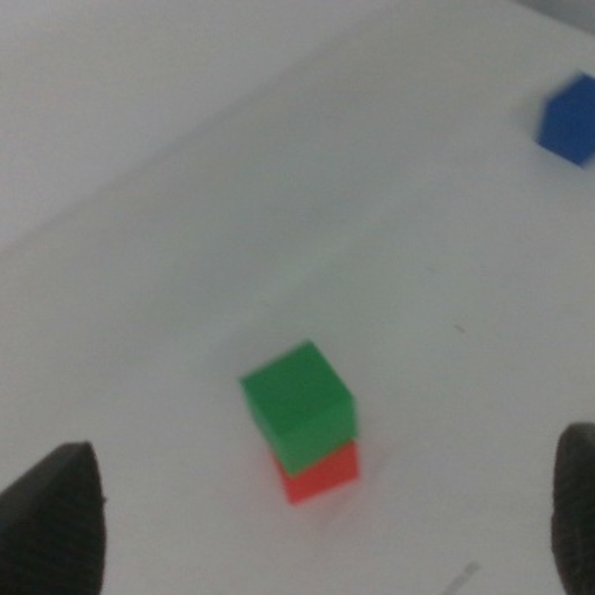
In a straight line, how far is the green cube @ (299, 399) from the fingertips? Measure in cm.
32.5 cm
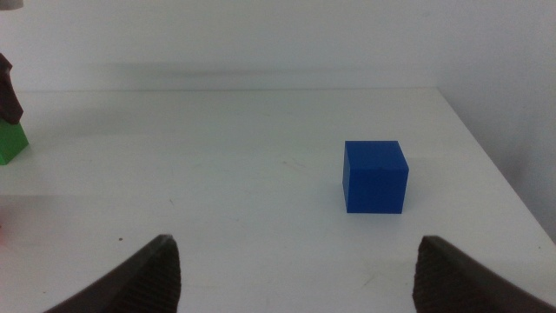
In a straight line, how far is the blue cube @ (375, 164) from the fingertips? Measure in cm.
24.6 cm
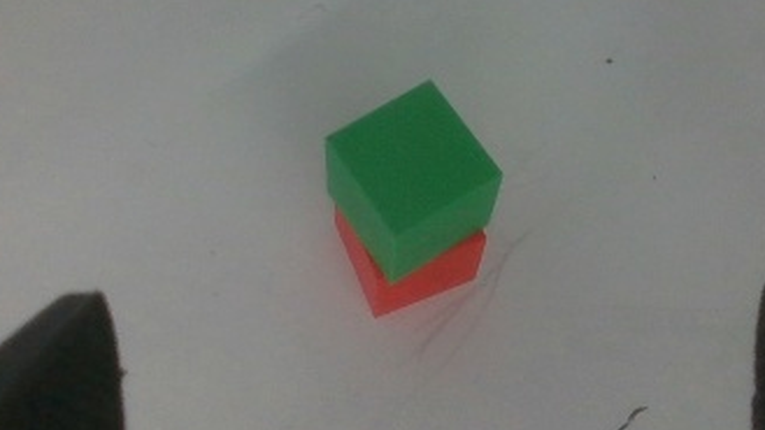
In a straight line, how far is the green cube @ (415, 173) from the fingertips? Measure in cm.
28.8 cm
